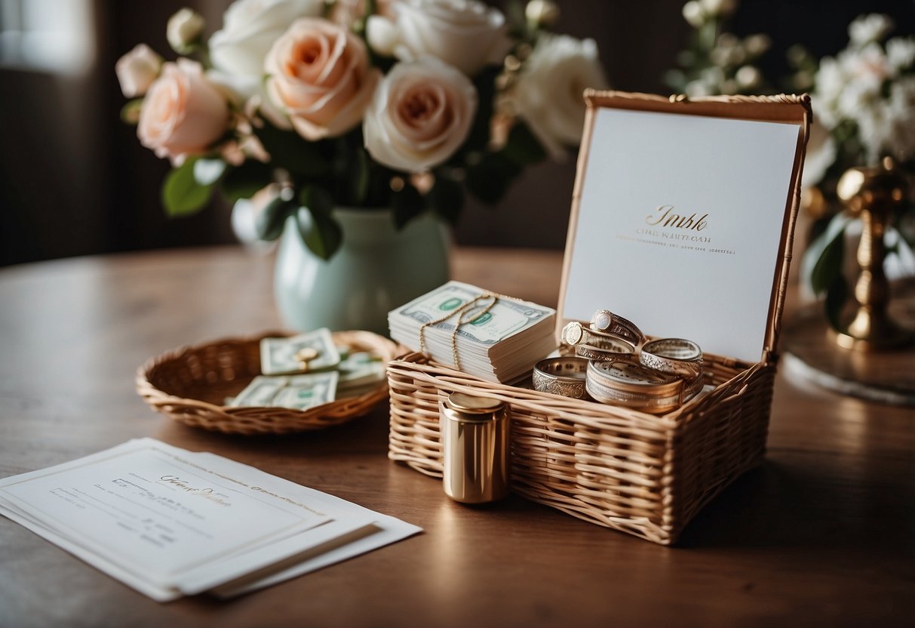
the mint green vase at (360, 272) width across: 142 millimetres
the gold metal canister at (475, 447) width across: 39 millimetres
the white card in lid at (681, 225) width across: 137 millimetres
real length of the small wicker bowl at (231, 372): 184 millimetres
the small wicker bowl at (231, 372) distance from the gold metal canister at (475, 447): 302 millimetres
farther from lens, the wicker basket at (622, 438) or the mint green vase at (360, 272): the mint green vase
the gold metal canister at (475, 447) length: 64 millimetres
